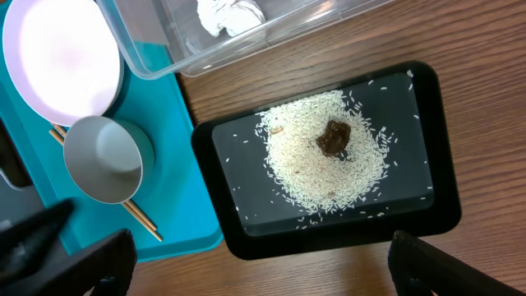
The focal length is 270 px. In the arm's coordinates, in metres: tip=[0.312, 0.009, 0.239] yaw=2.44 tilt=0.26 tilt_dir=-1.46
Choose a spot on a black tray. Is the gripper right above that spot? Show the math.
Black tray: at (417, 202)
Going straight down, the gripper lands at: (300, 127)
Error right in the picture ≈ 0.143 m
Error up in the picture ≈ -0.086 m
Picture right, in the arm's axes = (cos(yaw), sin(yaw)) = (cos(2.44), sin(2.44)) = (-0.764, 0.645)
Picture up, in the arm's axes = (-sin(yaw), cos(yaw)) = (-0.645, -0.764)
Move = error right × picture right + error up × picture up = 0.143 × (-0.764, 0.645) + (-0.086) × (-0.645, -0.764) = (-0.054, 0.158) m
Target = tip + move = (0.312, 0.009) + (-0.054, 0.158) = (0.258, 0.167) m
Length of the move = √((-0.054)² + 0.158²) = 0.167 m
Lined up (within 0.02 m)? 0.167 ≥ 0.02, so no
